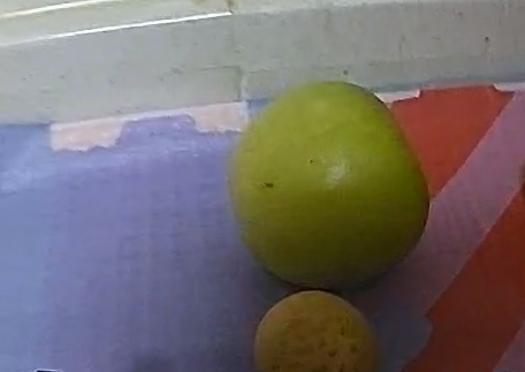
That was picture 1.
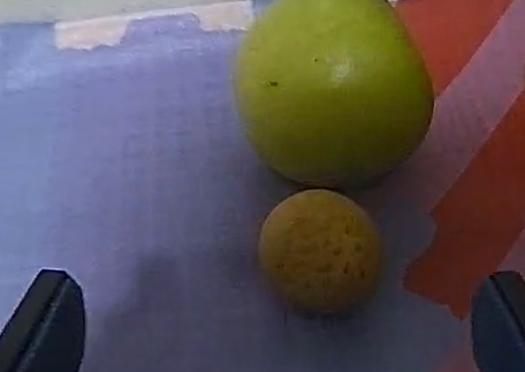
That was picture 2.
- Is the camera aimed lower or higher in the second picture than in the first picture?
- Lower
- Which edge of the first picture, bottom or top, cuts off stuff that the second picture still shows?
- Bottom
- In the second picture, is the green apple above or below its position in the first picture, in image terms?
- Above
